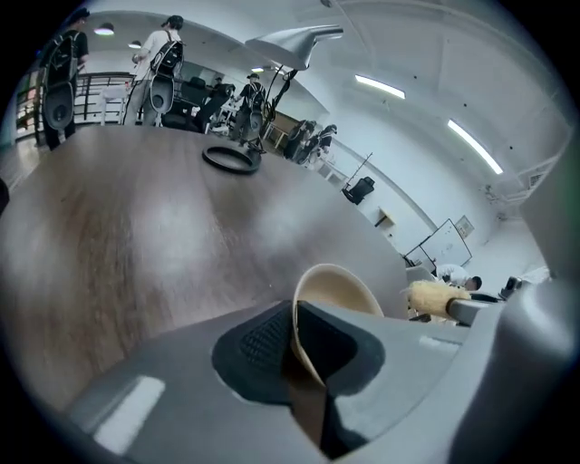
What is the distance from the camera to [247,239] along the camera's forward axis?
0.563 ft

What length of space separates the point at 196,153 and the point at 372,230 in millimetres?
714

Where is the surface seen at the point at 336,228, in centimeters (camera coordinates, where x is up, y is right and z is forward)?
(1.3, 12.1, 35.4)

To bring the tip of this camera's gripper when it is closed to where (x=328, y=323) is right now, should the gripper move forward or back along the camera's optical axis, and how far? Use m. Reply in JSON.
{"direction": "back", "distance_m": 0.038}

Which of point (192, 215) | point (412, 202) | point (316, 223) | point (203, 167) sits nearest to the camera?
point (192, 215)

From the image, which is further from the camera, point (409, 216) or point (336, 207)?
point (409, 216)

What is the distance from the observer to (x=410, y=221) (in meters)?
2.665

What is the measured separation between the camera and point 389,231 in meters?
3.006

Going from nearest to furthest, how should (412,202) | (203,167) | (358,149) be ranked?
(203,167)
(412,202)
(358,149)

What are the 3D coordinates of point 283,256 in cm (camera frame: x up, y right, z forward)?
(-3.2, -1.1, 18.3)

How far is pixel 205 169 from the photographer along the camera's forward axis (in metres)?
0.226

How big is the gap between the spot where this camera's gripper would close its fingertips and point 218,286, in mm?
75

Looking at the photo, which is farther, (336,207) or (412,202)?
(412,202)

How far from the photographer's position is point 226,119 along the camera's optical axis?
9.747 ft

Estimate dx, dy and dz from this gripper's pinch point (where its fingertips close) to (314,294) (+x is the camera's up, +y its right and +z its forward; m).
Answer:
(-0.013, 0.017, 0.031)

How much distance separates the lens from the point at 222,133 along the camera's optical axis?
2.872 m

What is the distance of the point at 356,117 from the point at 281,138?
7.825 ft

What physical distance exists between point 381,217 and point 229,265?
3.789 m

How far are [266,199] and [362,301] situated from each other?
0.234 metres

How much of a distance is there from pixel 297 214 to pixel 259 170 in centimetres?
18.0

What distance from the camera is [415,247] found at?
2.684 m

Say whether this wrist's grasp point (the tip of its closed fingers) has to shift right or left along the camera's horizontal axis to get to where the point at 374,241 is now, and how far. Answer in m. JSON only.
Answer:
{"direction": "right", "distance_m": 0.312}

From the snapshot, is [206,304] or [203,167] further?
[203,167]

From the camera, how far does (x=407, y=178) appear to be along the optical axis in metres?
2.557

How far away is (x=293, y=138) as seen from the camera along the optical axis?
3.336 m

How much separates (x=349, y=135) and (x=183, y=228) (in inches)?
175.26

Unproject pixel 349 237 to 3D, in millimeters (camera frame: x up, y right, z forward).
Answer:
(-12, 159, 359)
